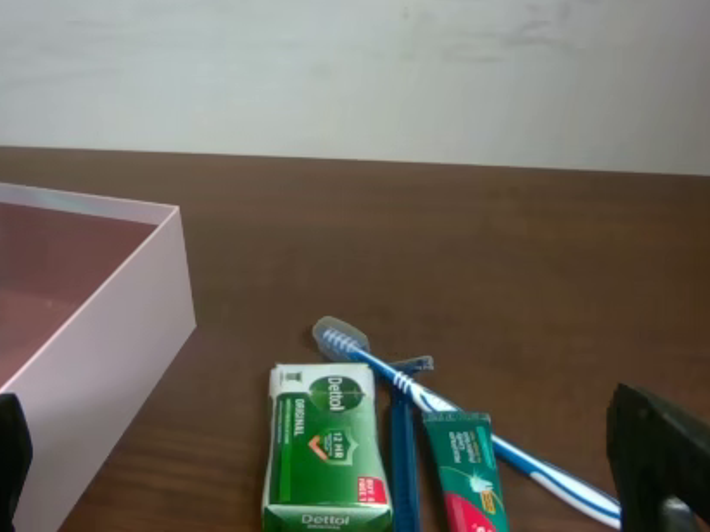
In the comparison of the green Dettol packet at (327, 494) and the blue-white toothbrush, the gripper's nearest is the green Dettol packet.
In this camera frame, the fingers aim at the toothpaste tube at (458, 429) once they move down.
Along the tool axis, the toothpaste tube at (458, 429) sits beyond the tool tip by 140 mm.
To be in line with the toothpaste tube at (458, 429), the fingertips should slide 80 mm right.
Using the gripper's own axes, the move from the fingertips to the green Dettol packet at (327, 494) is 12 mm right, 133 mm down and 95 mm forward.
